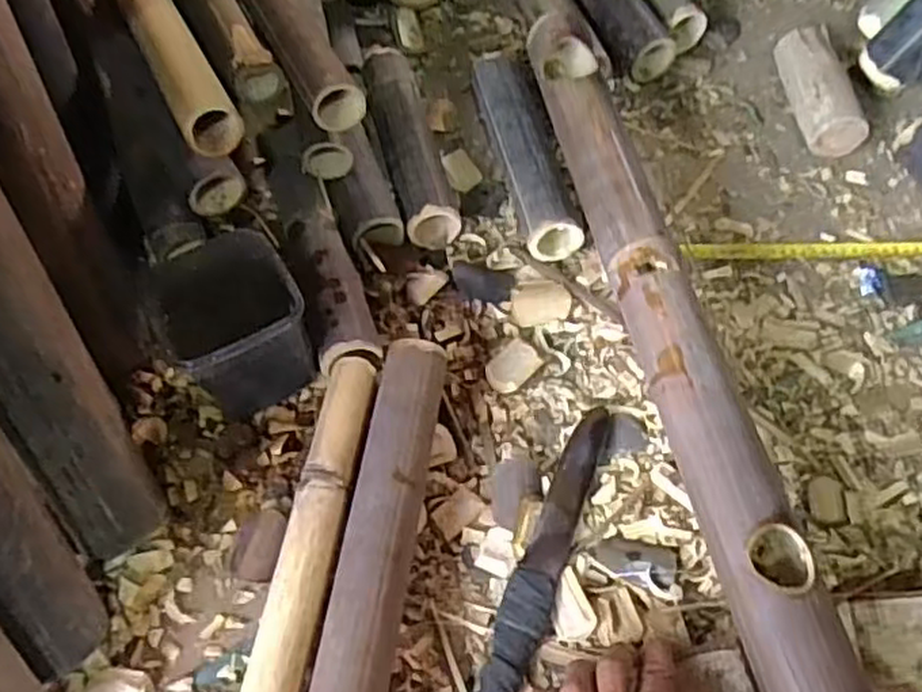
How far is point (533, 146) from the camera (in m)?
0.811
